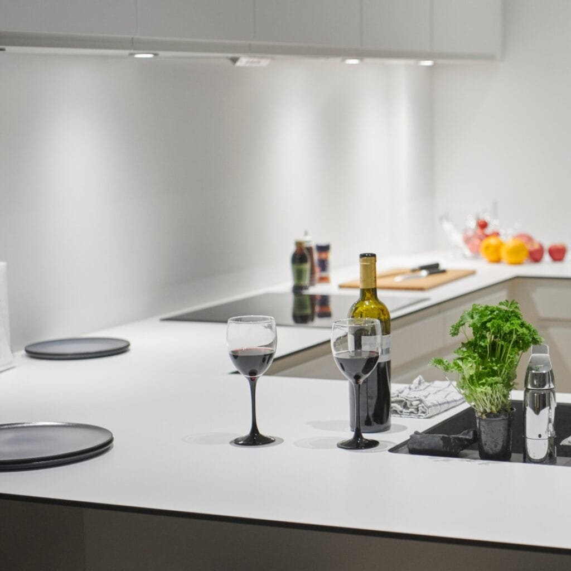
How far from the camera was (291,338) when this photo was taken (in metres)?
2.80

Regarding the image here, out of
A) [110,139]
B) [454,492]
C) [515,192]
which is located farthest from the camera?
[515,192]

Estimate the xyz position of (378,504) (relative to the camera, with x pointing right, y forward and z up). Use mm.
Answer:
(126, 1374, -297)

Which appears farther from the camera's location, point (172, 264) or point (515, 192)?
point (515, 192)

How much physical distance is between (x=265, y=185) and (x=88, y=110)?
1019 millimetres

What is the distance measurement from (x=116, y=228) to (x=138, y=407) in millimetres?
1203

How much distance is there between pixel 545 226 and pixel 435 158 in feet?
2.11

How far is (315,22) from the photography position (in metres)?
3.12

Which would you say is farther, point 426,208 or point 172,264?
point 426,208

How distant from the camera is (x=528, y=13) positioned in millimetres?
4688

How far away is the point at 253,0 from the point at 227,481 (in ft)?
5.73

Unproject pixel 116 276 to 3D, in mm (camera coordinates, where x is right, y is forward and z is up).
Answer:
(-519, 3121, 28)

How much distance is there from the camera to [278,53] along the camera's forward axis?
3.00m

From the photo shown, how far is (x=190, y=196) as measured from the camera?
3441 millimetres

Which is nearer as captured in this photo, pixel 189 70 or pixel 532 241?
pixel 189 70

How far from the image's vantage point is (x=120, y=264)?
3.13 metres

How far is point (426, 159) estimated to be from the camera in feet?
16.3

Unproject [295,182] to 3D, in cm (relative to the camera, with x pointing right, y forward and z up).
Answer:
(4, 406, 41)

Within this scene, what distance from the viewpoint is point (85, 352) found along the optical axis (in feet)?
8.32

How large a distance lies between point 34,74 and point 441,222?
262 cm

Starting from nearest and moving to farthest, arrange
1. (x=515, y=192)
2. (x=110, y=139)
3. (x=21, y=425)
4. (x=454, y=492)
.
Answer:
(x=454, y=492), (x=21, y=425), (x=110, y=139), (x=515, y=192)

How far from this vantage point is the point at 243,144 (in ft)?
12.2

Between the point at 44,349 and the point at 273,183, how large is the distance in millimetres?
1540
